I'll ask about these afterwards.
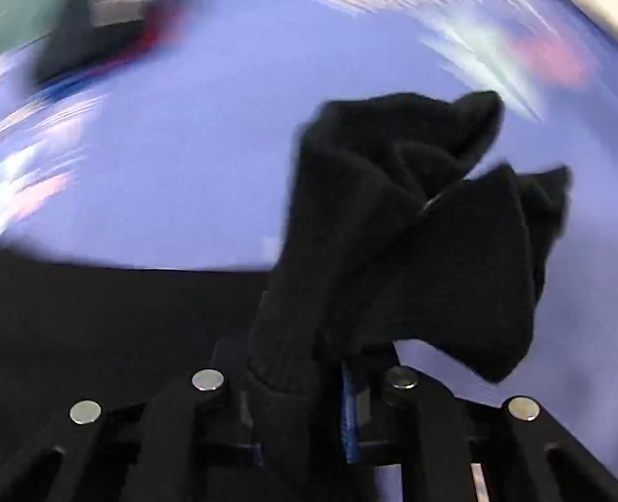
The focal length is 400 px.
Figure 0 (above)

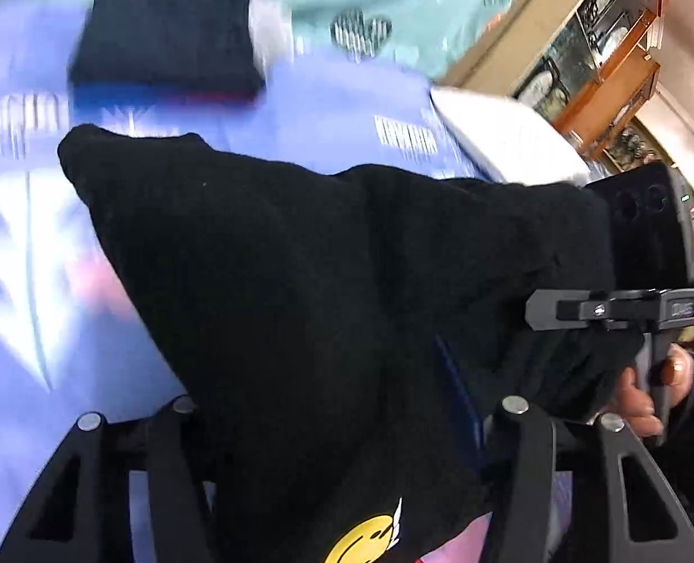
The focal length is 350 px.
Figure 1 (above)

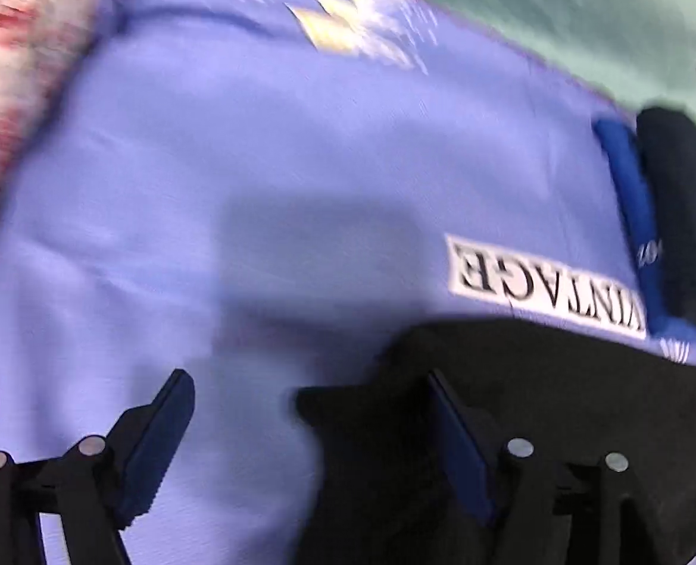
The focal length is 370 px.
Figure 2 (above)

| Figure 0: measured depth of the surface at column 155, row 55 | 17.7 in |
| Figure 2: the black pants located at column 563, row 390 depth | 6.1 in |
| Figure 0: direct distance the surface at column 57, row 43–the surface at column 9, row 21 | 12.6 in |
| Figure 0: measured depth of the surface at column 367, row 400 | 3.1 in |
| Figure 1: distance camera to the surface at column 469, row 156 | 27.6 in |
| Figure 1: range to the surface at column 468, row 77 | 35.2 in |
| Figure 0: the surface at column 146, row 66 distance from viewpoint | 17.5 in |
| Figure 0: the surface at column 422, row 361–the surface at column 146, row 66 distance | 18.4 in |
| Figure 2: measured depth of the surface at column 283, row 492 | 5.2 in |
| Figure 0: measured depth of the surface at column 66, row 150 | 16.4 in |
